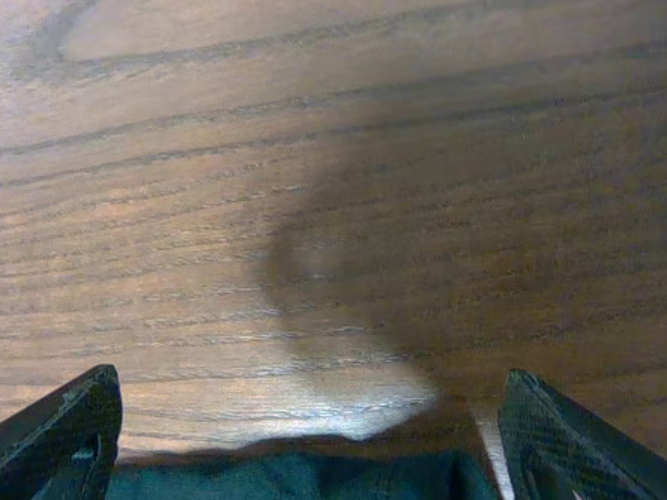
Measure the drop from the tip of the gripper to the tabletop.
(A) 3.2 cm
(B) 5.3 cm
A

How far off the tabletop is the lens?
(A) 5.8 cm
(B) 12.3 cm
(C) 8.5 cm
B

